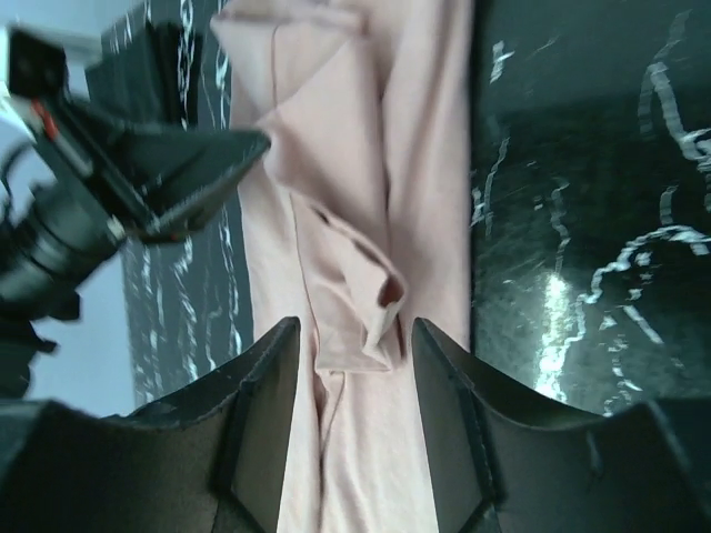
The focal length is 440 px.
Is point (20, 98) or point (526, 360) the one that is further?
point (20, 98)

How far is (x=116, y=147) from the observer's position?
0.263 meters

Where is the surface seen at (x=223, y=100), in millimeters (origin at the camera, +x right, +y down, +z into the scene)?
(-117, -147, 371)

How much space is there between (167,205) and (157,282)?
32.2 centimetres

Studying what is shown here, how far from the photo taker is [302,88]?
0.259 meters

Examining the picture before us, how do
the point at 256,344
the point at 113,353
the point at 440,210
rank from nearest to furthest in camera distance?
the point at 256,344 → the point at 440,210 → the point at 113,353

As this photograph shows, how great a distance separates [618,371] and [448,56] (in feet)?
0.514

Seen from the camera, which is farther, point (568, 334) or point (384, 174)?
point (384, 174)

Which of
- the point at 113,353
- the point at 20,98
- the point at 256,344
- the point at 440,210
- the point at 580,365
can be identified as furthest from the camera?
the point at 113,353

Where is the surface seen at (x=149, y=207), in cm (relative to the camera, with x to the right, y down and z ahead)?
(-12.4, -3.8, 25.5)

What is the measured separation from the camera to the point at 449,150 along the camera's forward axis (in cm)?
20.8

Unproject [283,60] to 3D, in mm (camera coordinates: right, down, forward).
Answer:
(-47, -129, 265)

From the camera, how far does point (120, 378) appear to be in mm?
704

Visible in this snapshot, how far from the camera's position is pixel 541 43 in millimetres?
180

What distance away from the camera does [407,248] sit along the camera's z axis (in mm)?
232

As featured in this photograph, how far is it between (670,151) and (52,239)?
1.048 feet

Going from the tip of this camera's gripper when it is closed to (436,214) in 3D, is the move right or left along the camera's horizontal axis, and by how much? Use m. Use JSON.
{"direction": "right", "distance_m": 0.040}

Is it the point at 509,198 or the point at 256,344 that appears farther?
the point at 509,198

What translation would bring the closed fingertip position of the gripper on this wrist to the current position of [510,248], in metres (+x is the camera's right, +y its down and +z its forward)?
(0.072, -0.030, 0.053)

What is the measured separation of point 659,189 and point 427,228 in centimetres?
10.0

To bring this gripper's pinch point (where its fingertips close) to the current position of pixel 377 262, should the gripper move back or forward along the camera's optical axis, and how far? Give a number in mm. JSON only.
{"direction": "forward", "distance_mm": 82}

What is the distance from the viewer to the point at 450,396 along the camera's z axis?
9.1 cm

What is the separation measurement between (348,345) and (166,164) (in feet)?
0.511

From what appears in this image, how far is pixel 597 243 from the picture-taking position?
0.575ft

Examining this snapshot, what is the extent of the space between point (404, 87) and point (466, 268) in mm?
94

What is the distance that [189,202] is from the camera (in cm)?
25.7

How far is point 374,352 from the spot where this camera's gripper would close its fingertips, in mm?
94
